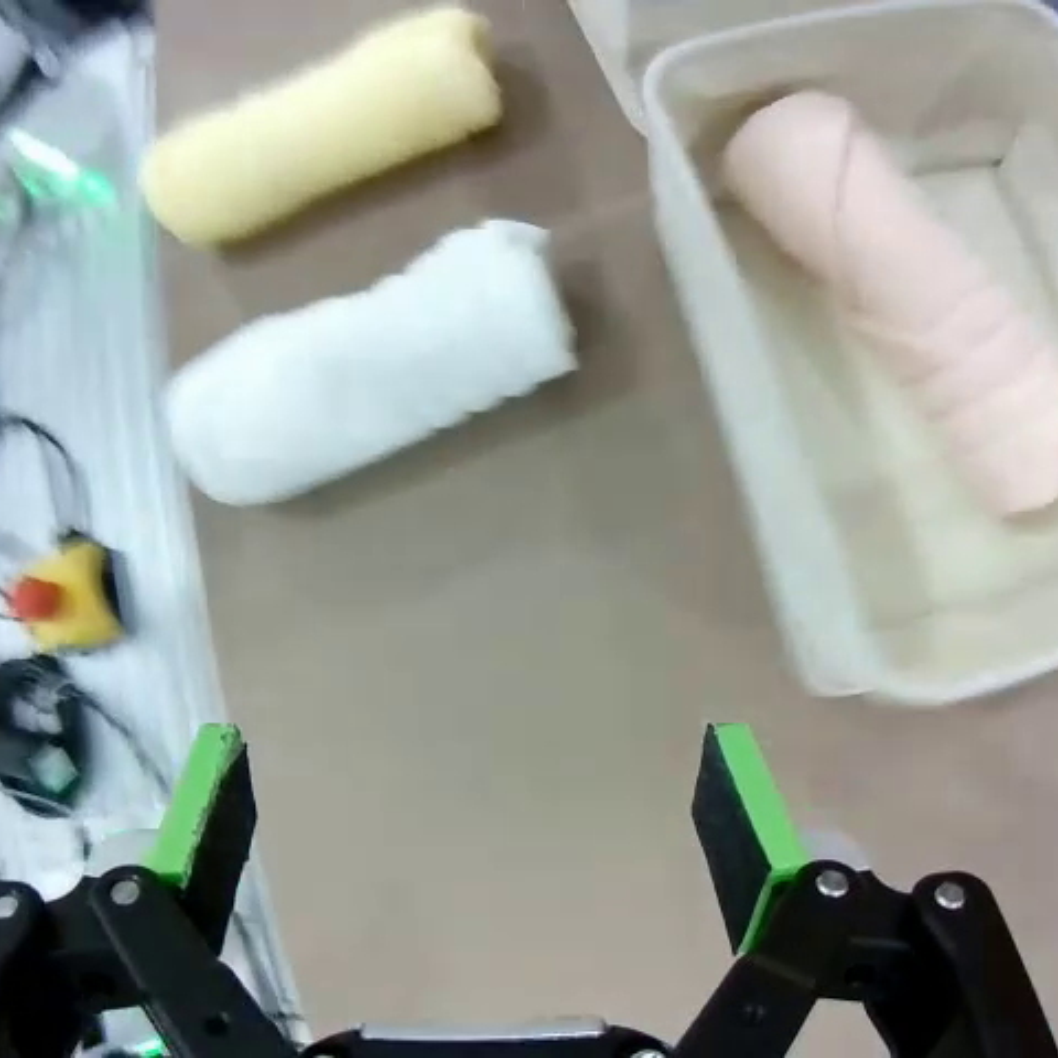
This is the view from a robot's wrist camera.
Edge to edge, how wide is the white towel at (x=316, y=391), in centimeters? About 8.0 cm, judging by the image.
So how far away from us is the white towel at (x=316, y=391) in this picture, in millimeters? I'd say 365 mm.
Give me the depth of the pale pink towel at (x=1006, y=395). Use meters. About 0.302 m from the camera.
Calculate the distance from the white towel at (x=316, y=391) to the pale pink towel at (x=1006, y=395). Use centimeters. The distance is about 31.8 cm.
